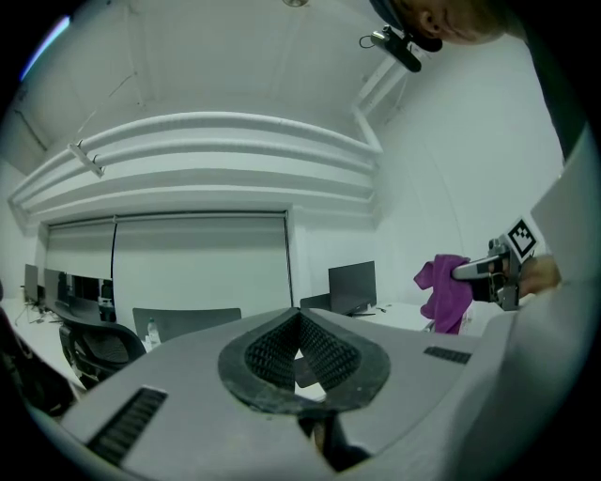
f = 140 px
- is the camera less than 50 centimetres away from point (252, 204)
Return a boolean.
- false
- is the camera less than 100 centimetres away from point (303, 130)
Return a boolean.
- true
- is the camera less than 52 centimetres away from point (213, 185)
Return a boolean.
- false
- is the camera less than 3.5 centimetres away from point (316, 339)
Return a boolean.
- false
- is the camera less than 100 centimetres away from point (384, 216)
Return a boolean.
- false
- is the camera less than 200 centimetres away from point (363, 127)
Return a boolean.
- true
